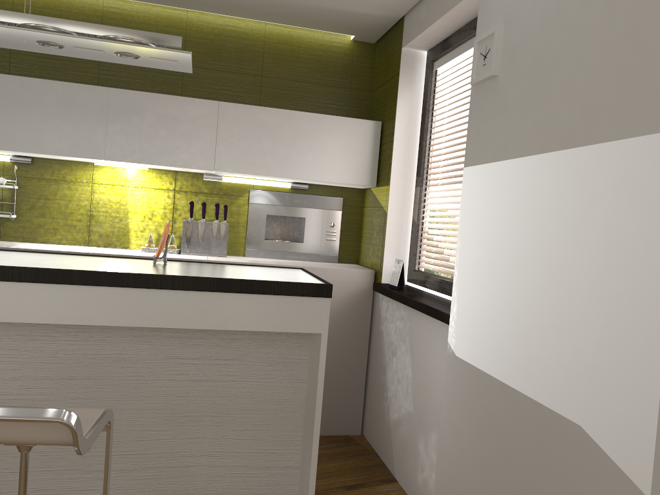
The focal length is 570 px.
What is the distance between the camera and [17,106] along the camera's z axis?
328 centimetres

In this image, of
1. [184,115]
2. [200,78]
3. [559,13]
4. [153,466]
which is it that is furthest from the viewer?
[200,78]

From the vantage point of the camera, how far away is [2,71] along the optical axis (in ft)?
11.7

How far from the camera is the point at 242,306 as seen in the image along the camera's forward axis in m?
2.16

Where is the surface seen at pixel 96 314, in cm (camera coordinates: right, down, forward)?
(-84, 24, 205)

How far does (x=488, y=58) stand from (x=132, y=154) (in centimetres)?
220

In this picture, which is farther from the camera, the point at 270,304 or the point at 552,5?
the point at 270,304

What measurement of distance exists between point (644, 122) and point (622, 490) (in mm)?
894

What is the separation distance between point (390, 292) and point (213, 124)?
150cm

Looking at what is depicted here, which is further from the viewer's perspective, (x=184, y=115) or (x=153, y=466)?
(x=184, y=115)

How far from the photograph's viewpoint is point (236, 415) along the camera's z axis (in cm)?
239

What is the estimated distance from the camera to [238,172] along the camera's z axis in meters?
3.59

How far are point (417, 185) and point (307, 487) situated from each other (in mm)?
1941

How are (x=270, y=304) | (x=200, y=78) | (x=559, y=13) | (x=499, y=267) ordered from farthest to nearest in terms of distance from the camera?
(x=200, y=78)
(x=270, y=304)
(x=499, y=267)
(x=559, y=13)

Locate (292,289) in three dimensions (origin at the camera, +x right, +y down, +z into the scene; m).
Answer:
(-0.15, 0.16, 2.20)

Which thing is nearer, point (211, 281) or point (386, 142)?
point (211, 281)

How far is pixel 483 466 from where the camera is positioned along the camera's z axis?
2022 millimetres

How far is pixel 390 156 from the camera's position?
359 cm

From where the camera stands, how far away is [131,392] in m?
2.29

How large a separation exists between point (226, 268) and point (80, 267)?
0.64 m

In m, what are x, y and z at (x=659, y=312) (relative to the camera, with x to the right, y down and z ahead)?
(0.76, 0.15, 1.31)

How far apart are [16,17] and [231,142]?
1.52m

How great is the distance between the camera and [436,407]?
2702 millimetres
